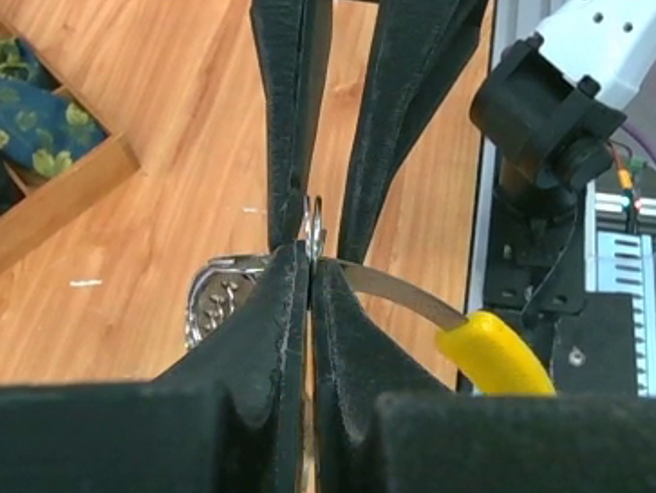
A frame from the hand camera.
How far away from the viewer does point (394,210) sit?
[A] 0.276 m [B] 0.568 m
Answer:
[B] 0.568 m
Distance to point (2,129) exceeds distance to point (581,112) by how much?
[A] 0.104 m [B] 0.163 m
Answer:
[B] 0.163 m
In this picture, how far from the camera is point (539,161)?
[A] 0.435 m [B] 0.236 m
Answer:
[A] 0.435 m
what depth is point (149,437) at
[A] 0.067 m [B] 0.034 m [C] 0.133 m
Answer:
[B] 0.034 m
How far is point (483,219) from me, looking through this camera?
[A] 0.556 m [B] 0.891 m
Answer:
[A] 0.556 m
Give me the depth of point (147,96).
[A] 1.430 m [B] 0.650 m
Answer:
[B] 0.650 m
How long would a straight line from point (149,437) to point (147,96) be?
[A] 0.655 m [B] 1.386 m
Answer:
[A] 0.655 m
How much is the distance from point (581,112) to point (539,161)?
[A] 0.039 m [B] 0.010 m [C] 0.020 m [D] 0.074 m
Answer:
[A] 0.039 m
